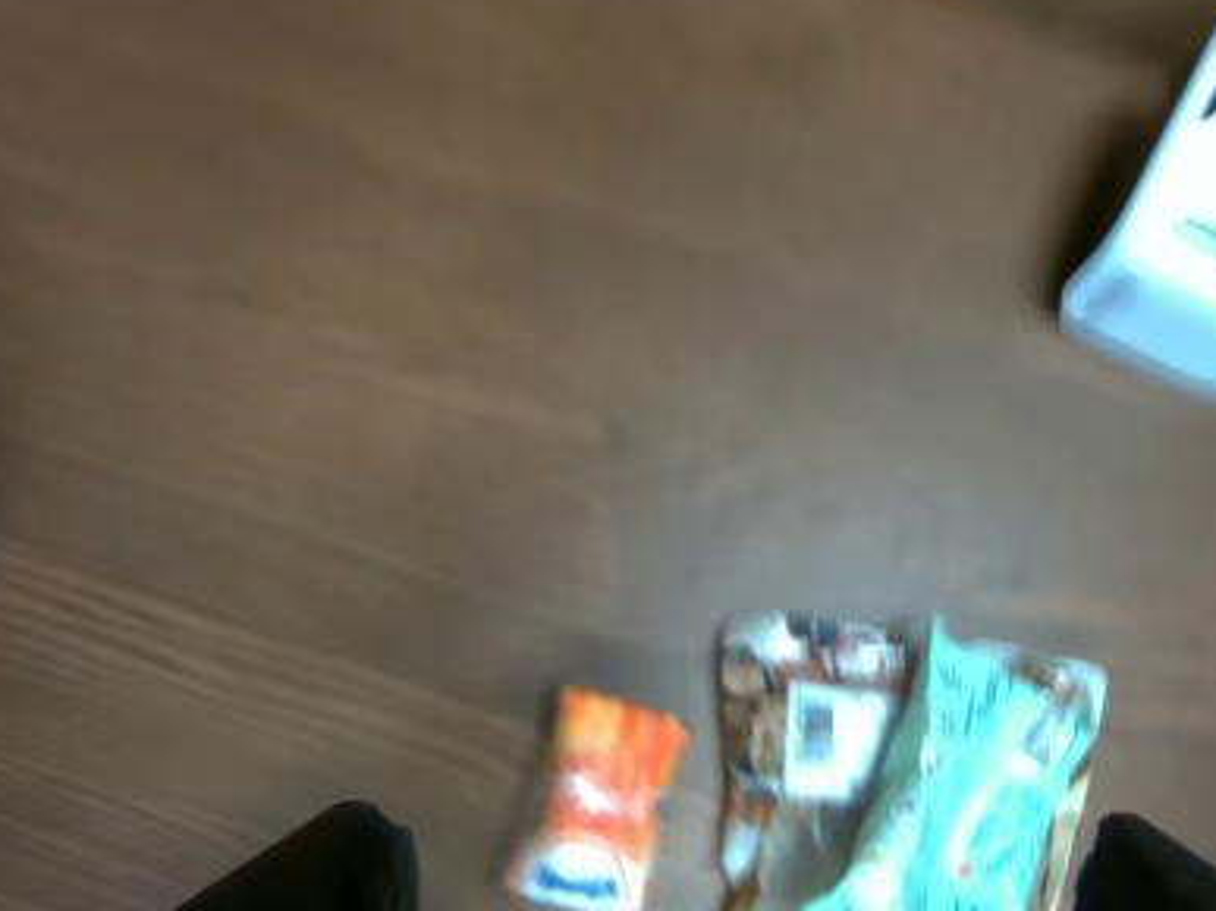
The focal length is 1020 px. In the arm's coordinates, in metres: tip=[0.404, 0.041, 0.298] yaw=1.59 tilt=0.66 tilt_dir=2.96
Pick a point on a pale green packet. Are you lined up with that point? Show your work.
Pale green packet: pixel (997, 733)
Where the gripper would land if it went straight down: (611, 737)
Gap right in the image ~ 0.139 m
Gap up in the image ~ 0.003 m
Image right, in the arm's axes = (cos(yaw), sin(yaw)) = (cos(1.59), sin(1.59)) = (-0.019, 1.000)
Image up, in the arm's axes = (-sin(yaw), cos(yaw)) = (-1.000, -0.019)
Move = gap right * image right + gap up * image up = 0.139 * (-0.019, 1.000) + 0.003 * (-1.000, -0.019) = (-0.006, 0.139) m
Target = tip + move = (0.404, 0.041) + (-0.006, 0.139) = (0.398, 0.180) m
Distance to move = sqrt((-0.006)**2 + 0.139**2) = 0.139 m
Lined up (within 0.02 m)? 0.139 >= 0.02, so no
